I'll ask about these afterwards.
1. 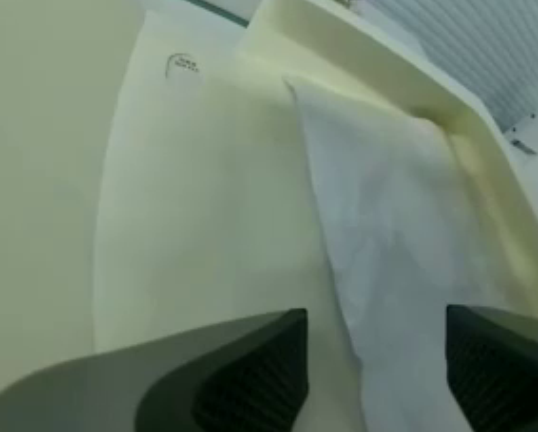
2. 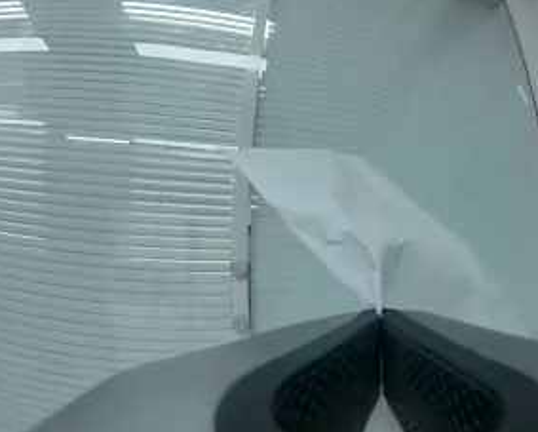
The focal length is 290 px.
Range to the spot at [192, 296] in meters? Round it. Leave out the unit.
0.62
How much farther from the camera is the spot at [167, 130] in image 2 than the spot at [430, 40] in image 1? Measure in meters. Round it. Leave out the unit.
0.21
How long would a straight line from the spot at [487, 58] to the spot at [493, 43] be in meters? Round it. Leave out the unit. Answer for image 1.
0.04
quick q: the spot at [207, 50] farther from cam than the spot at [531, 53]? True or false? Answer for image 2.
False.
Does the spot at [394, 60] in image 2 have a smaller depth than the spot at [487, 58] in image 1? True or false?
False.
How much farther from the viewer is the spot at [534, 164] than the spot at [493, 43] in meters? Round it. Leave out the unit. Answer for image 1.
0.29
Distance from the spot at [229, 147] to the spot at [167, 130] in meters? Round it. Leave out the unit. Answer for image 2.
0.14
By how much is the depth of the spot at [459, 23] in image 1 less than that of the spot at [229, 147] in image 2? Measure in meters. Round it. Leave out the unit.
0.26
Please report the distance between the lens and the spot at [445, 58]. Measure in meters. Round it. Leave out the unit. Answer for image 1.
0.47
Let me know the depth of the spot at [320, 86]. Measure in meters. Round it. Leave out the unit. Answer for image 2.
0.70
